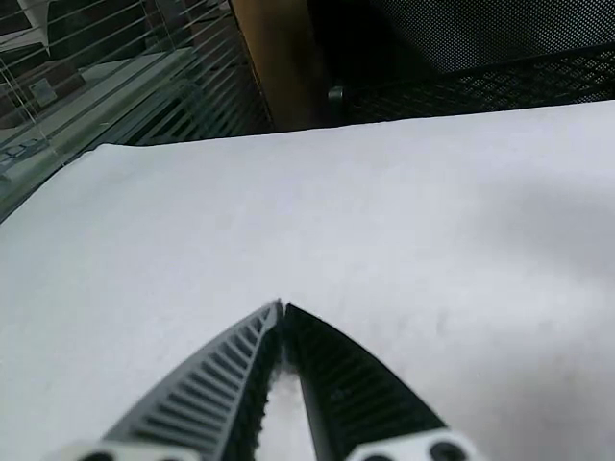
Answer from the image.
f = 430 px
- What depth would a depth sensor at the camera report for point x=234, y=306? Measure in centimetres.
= 30.7
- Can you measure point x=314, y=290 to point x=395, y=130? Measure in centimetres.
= 23.1
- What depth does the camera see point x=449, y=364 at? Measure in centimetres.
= 23.3
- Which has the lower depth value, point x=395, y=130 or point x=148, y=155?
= point x=395, y=130
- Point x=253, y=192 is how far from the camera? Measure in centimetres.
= 42.5
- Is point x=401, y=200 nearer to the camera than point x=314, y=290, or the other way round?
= point x=314, y=290
